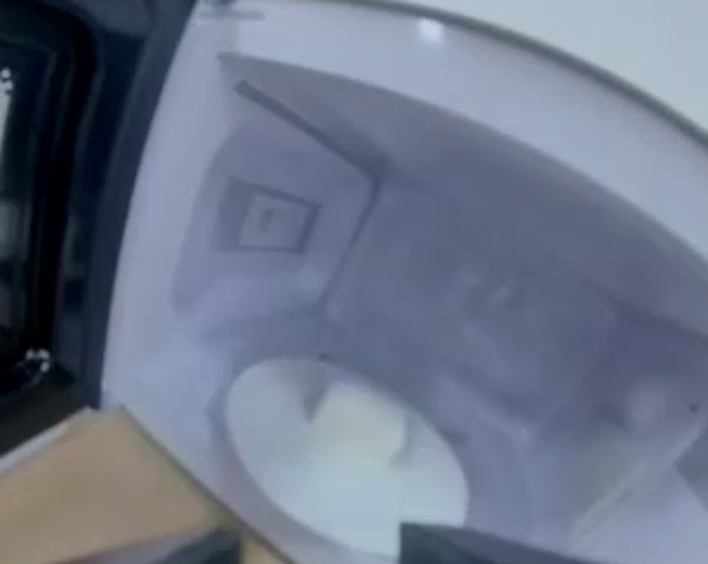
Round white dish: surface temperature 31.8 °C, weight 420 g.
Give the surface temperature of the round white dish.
31.8 °C
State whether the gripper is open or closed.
Open
what is the distance from camera to the spot at column 525, row 417 minus the distance to the white plate @ column 295, row 475
Report lengths in inches. A rough figure will do. Write numbers in words.
seven inches
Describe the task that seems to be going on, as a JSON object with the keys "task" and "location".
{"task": "placing or retrieving a dish with a pale object on it", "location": "inside a microwave"}
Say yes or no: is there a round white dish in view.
Yes
Estimate the camera's range to the open microwave @ column 570, row 104. Report lengths in inches. A rough figure will do. Write numbers in words.
four inches
